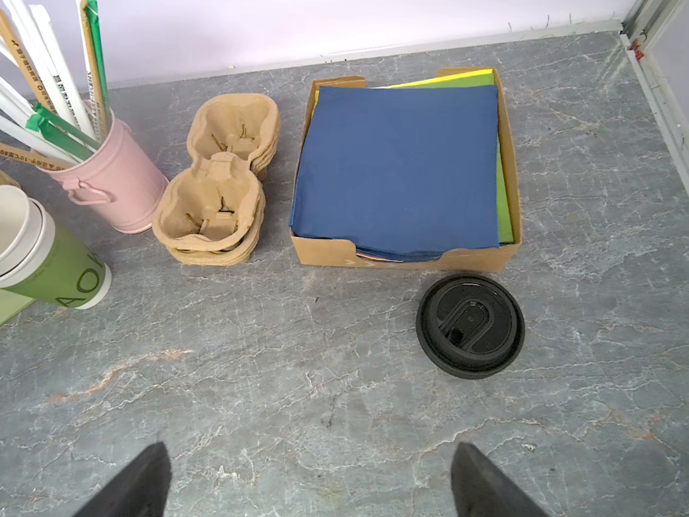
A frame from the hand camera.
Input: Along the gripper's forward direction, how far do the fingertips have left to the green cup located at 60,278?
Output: Approximately 23.8 cm.
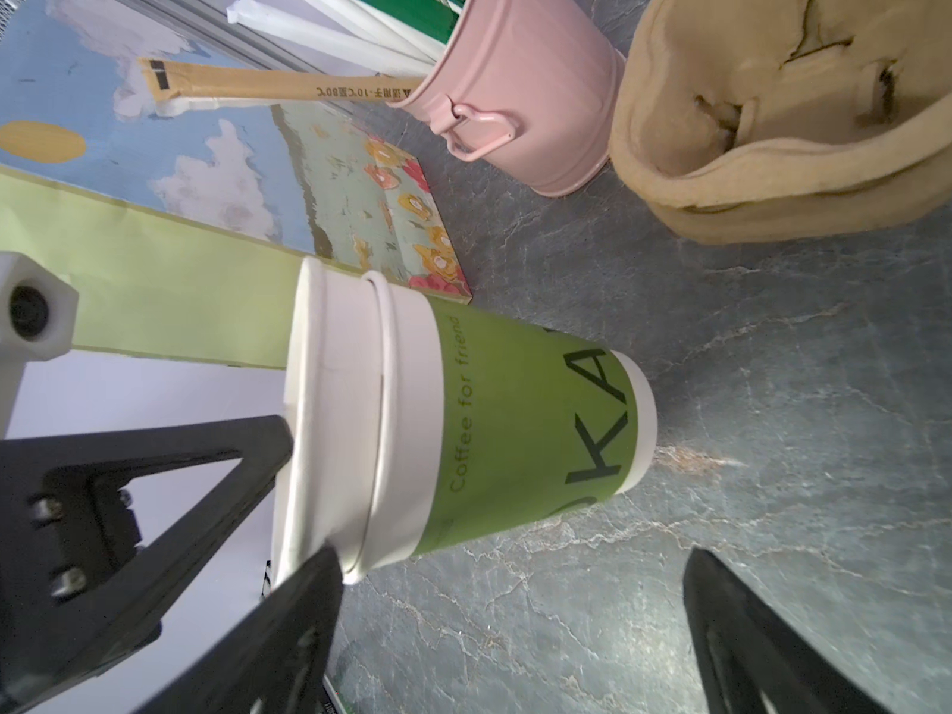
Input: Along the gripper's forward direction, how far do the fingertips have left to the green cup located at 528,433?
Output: Approximately 3.6 cm.
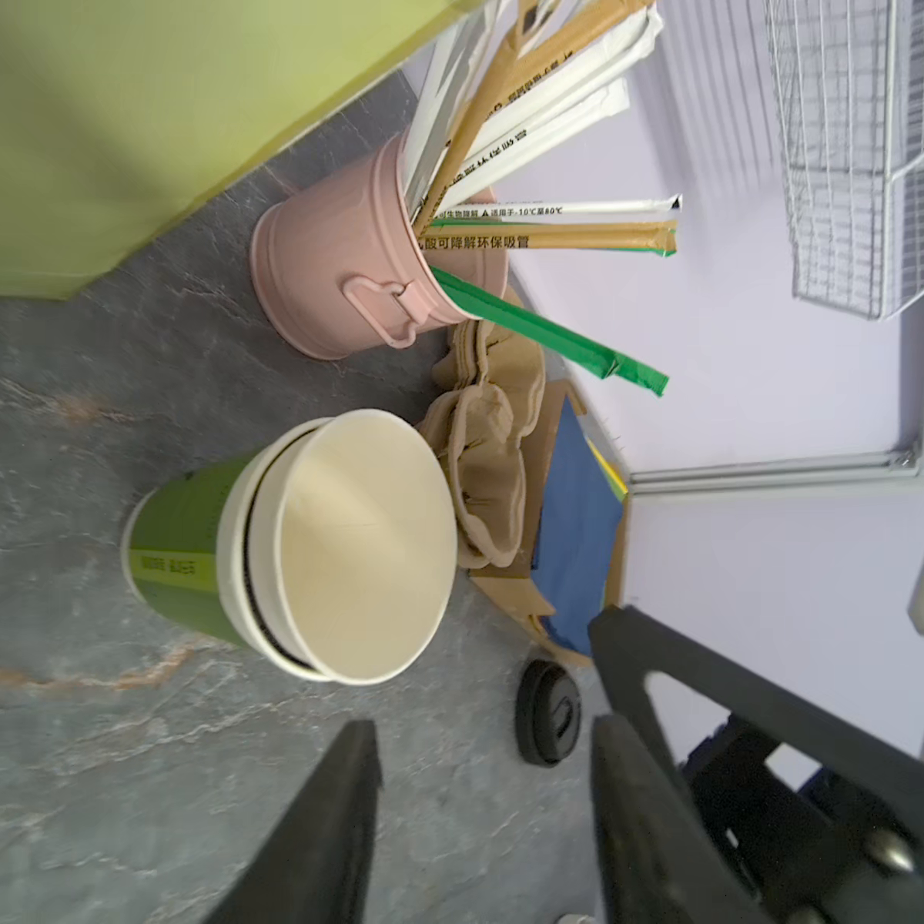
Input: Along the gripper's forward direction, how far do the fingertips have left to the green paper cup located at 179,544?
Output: Approximately 9.1 cm.
